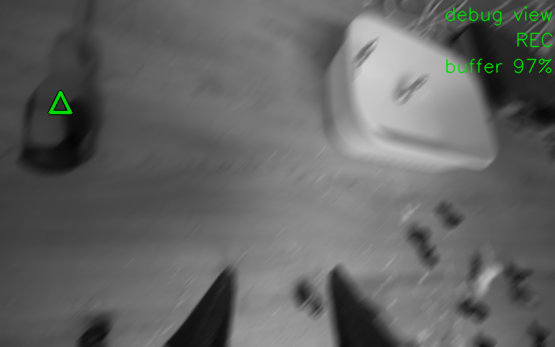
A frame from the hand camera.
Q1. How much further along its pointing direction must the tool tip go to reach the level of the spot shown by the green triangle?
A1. Approximately 3.2 in.

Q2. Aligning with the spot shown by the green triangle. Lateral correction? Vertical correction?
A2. The move is 6.2 in to the left and 2.5 in up.

